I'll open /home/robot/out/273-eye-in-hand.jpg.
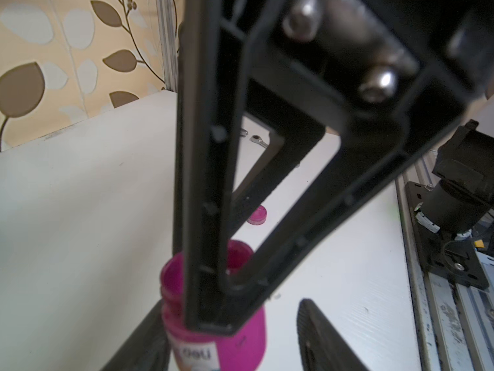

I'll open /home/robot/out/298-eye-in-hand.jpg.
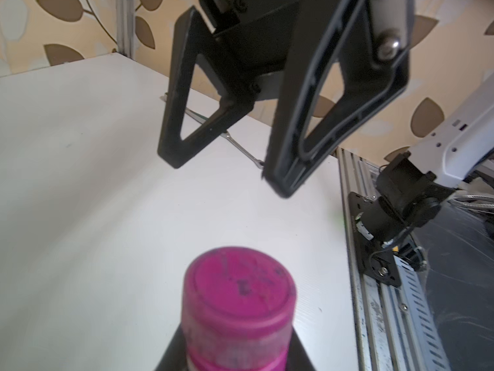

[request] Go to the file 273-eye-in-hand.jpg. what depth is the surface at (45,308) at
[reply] Estimated at 0.212 meters.
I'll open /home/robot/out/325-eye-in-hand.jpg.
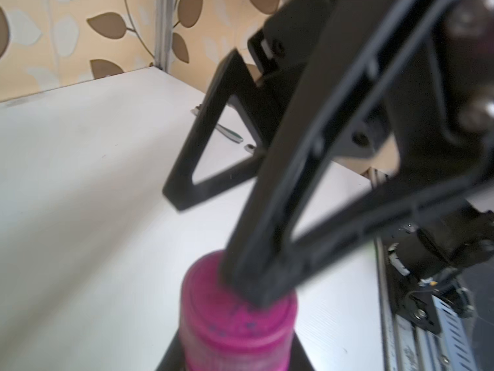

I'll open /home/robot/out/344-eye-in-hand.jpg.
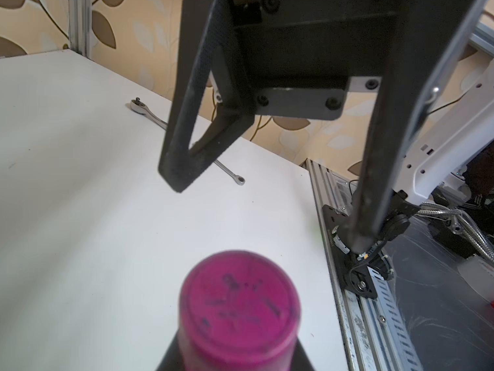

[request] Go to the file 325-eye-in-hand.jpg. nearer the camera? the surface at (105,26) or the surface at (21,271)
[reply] Should be the surface at (21,271).
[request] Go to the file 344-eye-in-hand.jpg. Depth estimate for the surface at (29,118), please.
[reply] 0.324 meters.
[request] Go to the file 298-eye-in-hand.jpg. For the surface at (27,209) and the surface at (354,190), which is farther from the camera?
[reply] The surface at (354,190) is the farther one.
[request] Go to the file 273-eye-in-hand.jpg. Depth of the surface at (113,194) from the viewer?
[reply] Around 0.343 meters.
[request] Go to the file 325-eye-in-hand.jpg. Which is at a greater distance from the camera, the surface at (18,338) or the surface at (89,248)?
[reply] The surface at (89,248) is further away.
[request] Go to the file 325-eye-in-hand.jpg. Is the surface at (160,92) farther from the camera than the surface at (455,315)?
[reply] Yes.
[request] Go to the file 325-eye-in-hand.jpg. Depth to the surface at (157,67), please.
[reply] It's roughly 0.692 meters from the lens.
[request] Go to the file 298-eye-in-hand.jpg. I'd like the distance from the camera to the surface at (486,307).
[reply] Around 0.403 meters.
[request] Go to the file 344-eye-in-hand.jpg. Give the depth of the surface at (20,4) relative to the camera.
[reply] It's about 0.414 meters away.
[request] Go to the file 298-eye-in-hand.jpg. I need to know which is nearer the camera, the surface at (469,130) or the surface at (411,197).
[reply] The nearer one is the surface at (469,130).
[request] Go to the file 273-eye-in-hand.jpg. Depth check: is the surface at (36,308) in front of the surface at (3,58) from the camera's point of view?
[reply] Yes.
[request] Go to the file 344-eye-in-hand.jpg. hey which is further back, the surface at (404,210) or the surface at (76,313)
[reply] The surface at (404,210) is deeper.
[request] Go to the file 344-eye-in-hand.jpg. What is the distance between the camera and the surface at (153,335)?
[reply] That's 0.208 meters.
